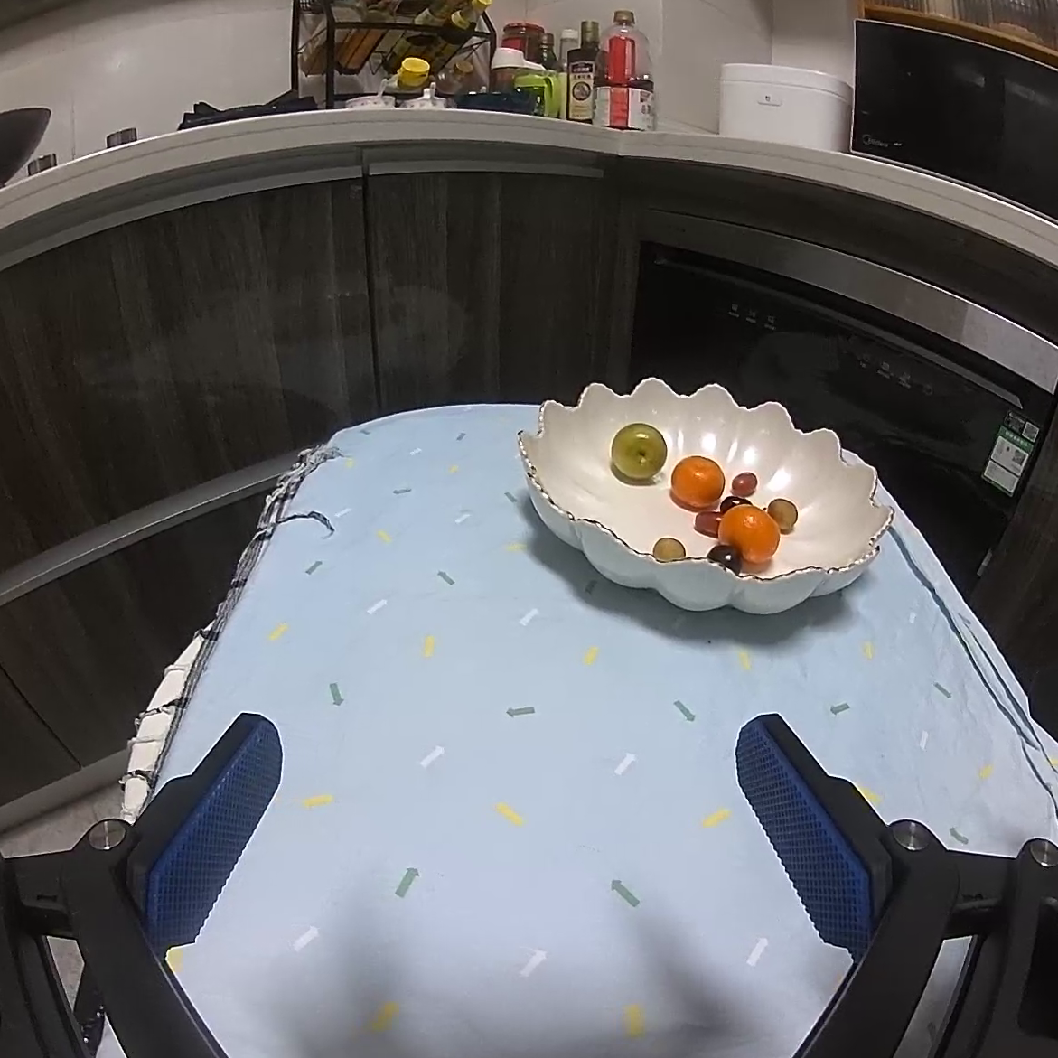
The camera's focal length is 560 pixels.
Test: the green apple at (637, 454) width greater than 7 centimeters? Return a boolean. false
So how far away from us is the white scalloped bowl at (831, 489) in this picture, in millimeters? 408 millimeters
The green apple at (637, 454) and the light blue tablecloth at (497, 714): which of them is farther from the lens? the green apple
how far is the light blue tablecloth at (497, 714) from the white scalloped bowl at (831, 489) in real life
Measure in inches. 13.1 inches
